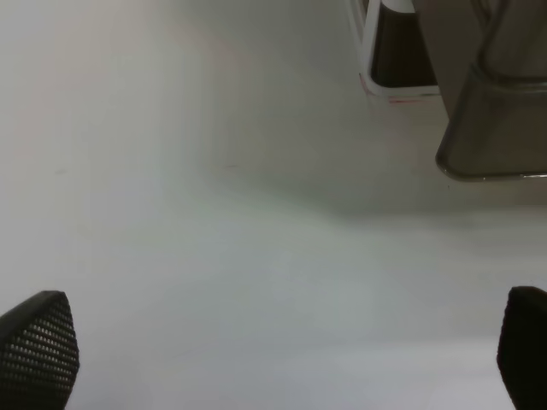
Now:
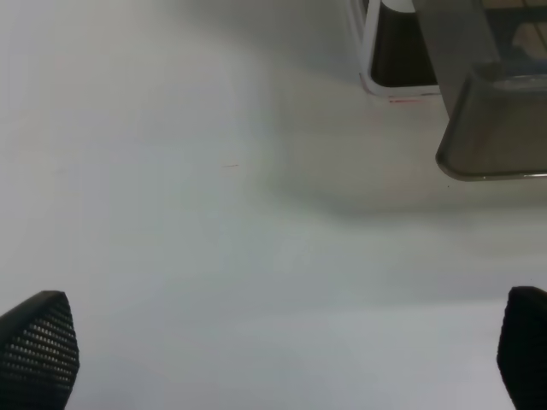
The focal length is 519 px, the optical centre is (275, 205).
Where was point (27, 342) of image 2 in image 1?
on the gripper
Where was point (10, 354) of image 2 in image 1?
on the gripper
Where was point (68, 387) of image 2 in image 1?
on the gripper
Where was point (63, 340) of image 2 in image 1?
on the gripper
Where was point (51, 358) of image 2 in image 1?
on the gripper
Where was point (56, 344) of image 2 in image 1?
on the gripper
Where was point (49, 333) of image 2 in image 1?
on the gripper
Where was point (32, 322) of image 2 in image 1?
on the gripper
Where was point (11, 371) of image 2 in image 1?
on the gripper
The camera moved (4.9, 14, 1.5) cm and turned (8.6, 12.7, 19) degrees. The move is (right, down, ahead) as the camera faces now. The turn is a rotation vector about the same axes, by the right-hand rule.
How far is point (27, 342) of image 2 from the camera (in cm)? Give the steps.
Same point in image 1: it moves with the camera, so can't triangulate
Depth ≈ 9.9 cm
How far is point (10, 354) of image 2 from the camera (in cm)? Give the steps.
Same point in image 1: it moves with the camera, so can't triangulate
Depth ≈ 9.4 cm
